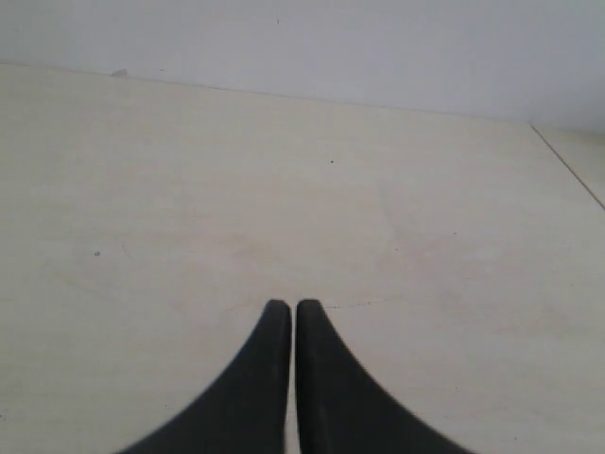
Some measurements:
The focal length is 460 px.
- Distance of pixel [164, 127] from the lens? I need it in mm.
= 557
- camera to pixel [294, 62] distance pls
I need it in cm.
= 64.5
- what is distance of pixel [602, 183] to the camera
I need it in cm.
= 56.0
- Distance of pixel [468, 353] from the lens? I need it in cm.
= 33.0
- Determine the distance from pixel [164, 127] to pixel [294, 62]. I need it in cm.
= 20.6
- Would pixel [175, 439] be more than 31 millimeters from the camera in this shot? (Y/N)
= Y.
